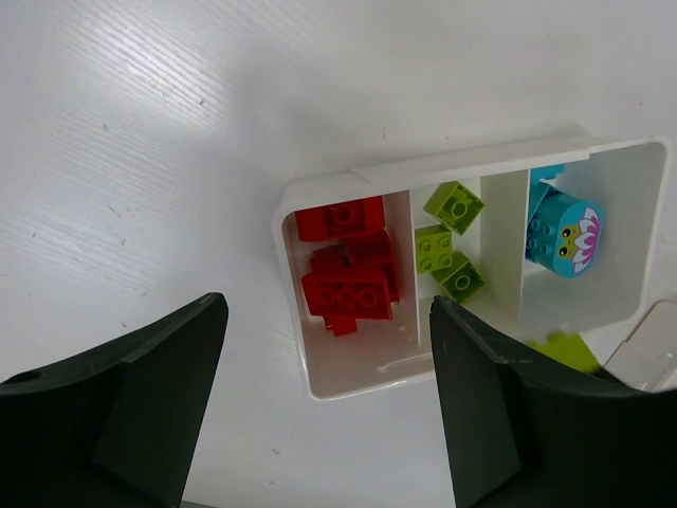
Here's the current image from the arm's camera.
How far should the hand move laterally to line up with the small curved lime green brick at 452,205? Answer in inches.
Answer: right: 3.7 inches
I need the approach-axis distance from the fingertips to the small curved lime green brick at 452,205. Answer in inches.
Answer: 6.1 inches
